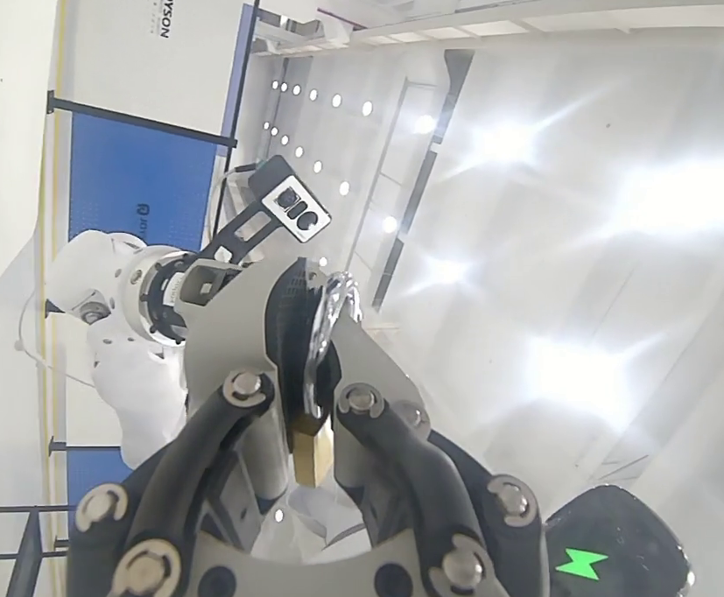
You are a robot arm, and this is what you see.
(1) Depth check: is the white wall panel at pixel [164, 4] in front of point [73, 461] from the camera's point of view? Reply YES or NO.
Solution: YES
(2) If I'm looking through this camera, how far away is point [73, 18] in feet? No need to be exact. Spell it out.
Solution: eight feet
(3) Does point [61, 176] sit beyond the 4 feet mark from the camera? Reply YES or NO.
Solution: YES
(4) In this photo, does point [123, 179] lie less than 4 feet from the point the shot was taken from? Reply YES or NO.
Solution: NO
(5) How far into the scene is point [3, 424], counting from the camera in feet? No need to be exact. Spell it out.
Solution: eight feet
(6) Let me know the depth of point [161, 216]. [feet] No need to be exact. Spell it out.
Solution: ten feet
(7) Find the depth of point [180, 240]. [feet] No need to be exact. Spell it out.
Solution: ten feet
